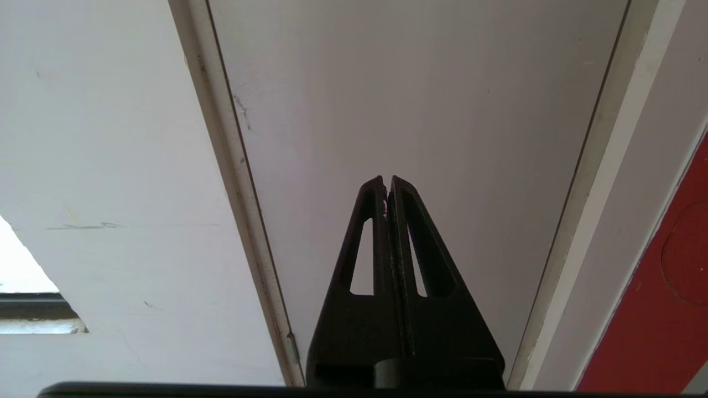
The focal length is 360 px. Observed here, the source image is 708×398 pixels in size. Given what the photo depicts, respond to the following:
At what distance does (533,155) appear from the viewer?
1.788 ft

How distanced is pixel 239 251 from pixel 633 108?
63.3 centimetres

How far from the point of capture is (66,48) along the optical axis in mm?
458

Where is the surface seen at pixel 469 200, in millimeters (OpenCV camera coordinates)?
(183, -8, 594)

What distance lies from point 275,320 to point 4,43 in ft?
2.042

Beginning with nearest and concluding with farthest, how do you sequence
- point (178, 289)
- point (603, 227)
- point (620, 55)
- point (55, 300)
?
point (620, 55)
point (603, 227)
point (178, 289)
point (55, 300)

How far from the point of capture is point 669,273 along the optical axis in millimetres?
535

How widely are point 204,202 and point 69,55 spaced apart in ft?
0.850

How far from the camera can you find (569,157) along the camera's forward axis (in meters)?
0.543

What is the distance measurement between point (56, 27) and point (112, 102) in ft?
0.329

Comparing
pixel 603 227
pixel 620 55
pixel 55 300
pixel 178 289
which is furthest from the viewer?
pixel 55 300

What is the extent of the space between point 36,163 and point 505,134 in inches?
28.48

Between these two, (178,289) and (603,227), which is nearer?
(603,227)

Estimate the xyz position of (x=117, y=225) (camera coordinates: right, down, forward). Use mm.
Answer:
(-418, 35, 621)

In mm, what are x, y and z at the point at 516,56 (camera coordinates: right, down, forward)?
(207, -193, 467)

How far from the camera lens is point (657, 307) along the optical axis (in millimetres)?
558

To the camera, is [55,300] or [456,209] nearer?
[456,209]

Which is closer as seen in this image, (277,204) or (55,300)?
(277,204)

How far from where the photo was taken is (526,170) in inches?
21.99

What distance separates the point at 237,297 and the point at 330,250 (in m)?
0.215

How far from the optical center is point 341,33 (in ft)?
1.514

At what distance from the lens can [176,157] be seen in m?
0.539

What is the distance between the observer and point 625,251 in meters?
0.587
